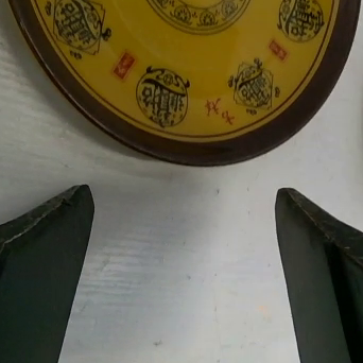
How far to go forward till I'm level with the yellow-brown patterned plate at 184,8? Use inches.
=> 2.4 inches
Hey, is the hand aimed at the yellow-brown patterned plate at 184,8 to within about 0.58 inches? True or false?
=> false
